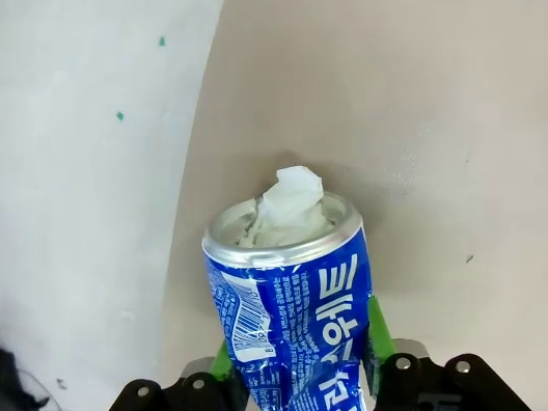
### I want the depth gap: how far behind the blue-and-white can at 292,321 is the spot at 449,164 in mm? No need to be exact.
Approximately 34 mm

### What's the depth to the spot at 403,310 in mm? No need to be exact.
Approximately 167 mm

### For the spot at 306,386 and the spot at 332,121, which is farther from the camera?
The spot at 332,121

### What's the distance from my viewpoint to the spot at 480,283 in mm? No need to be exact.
Approximately 160 mm

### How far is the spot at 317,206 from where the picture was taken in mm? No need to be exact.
Approximately 123 mm

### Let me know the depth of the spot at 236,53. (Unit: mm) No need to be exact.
Approximately 129 mm

